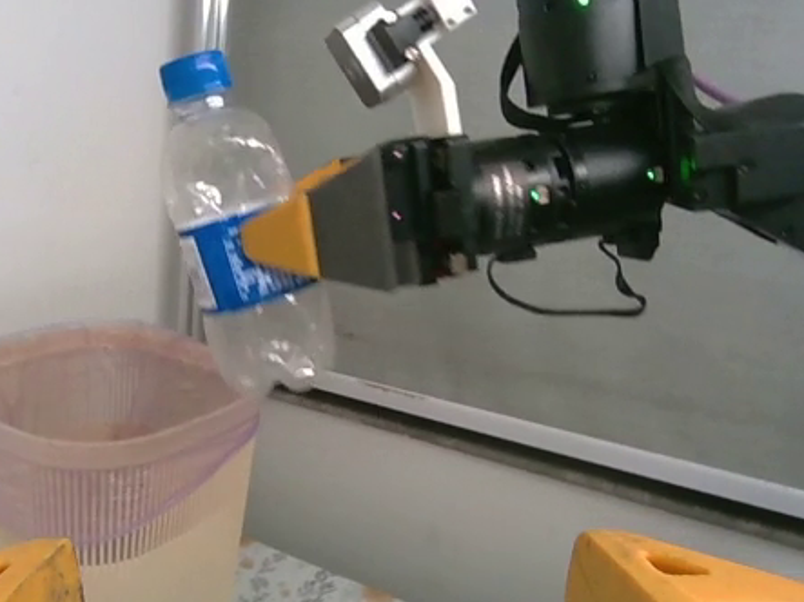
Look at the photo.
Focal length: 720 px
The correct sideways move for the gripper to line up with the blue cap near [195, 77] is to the left.
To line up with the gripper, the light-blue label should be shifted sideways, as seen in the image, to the right.
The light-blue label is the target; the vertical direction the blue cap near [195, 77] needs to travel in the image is down.
